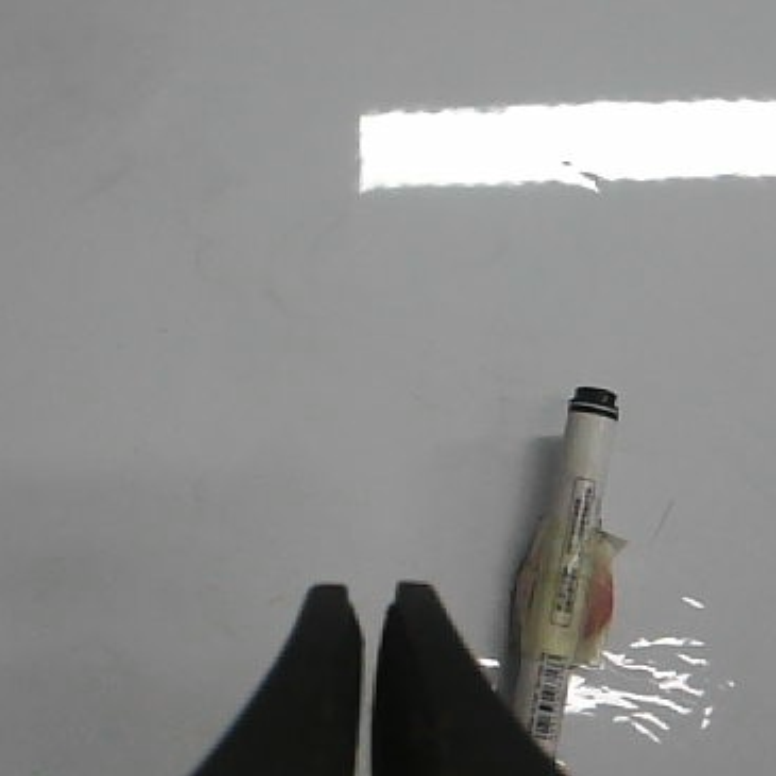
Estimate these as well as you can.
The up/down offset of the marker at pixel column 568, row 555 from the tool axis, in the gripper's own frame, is 9.2 cm down.
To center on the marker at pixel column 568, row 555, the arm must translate right.
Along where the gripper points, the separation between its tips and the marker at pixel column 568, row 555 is 17.4 cm.
